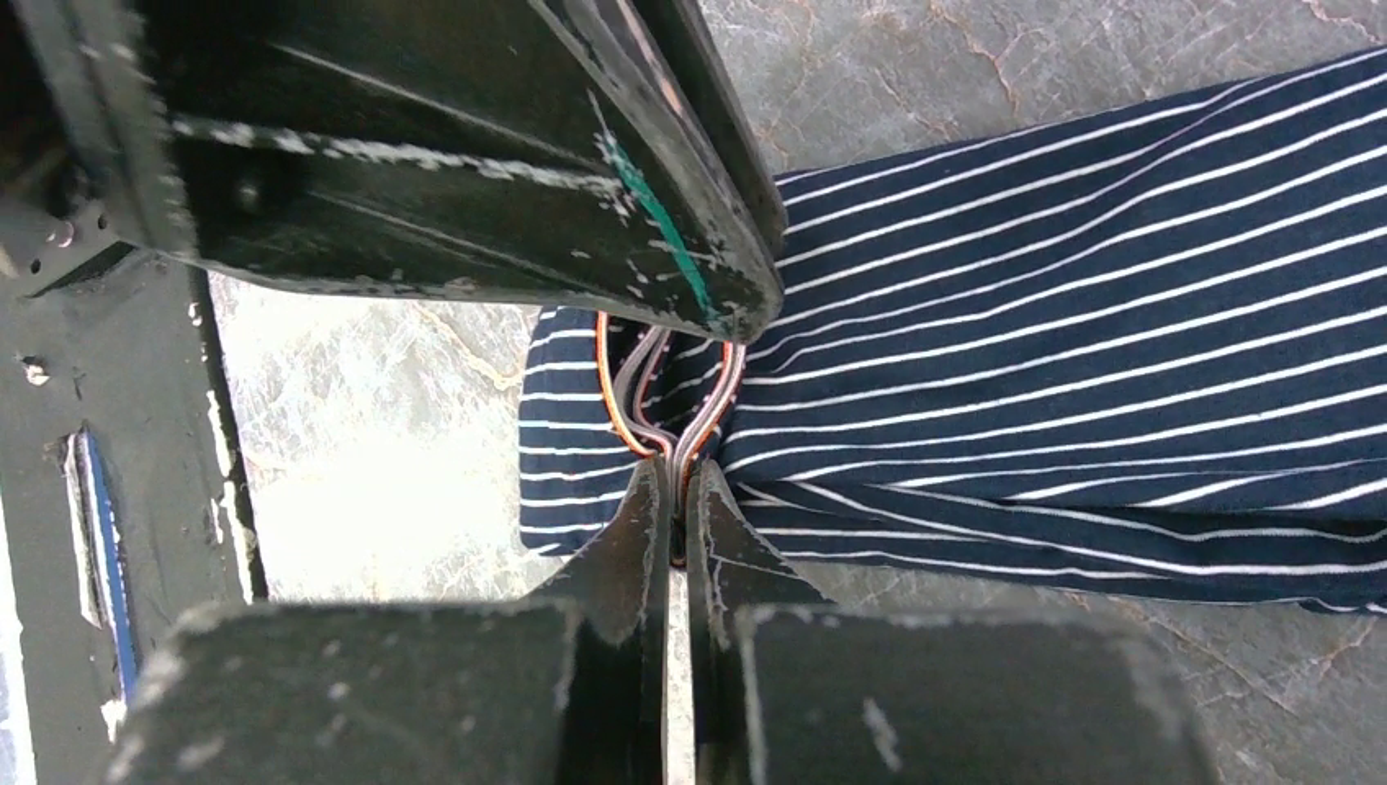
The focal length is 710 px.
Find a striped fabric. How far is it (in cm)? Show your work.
Pixel: (1062, 401)
Endpoints: (1048, 126), (1048, 584)
Apparent span = 584 - 126 = 458 px
Physical span ~ 9.5 cm
Depth = focal length * physical span / apparent span = 710 * 9.5 / 458 = 14.7 cm
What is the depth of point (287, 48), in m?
0.080
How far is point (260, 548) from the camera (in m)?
0.228
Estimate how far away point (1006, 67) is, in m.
0.159
